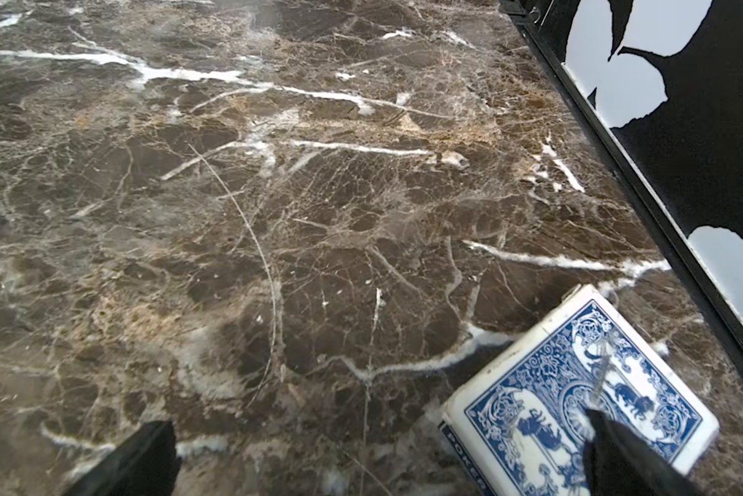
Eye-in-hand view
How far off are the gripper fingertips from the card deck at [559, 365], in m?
The gap is 0.100 m.

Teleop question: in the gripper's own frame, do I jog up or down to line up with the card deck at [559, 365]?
The gripper should go down.

